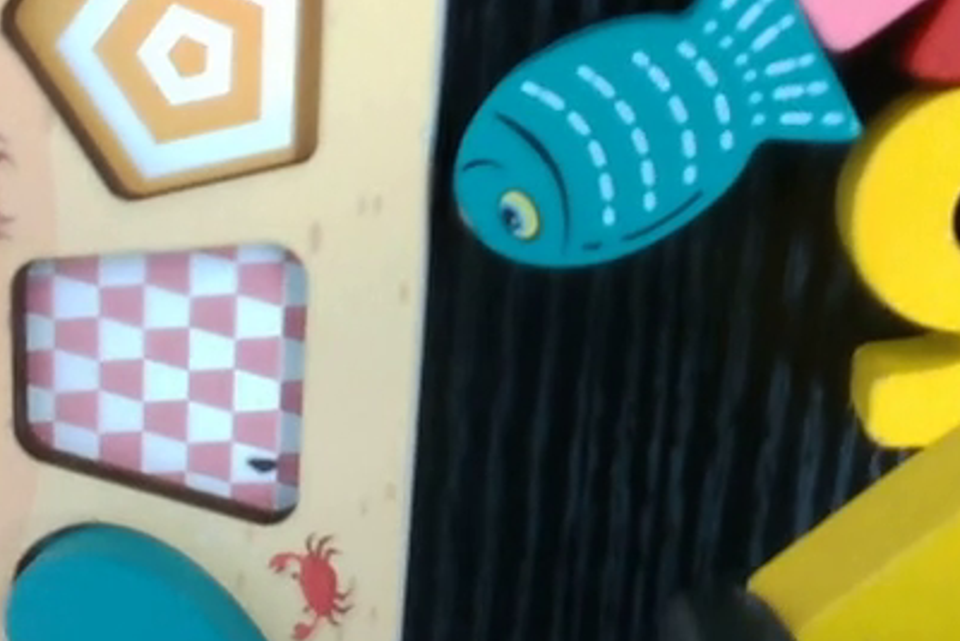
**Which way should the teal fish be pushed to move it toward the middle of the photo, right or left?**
left

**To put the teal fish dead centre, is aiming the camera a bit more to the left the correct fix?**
no

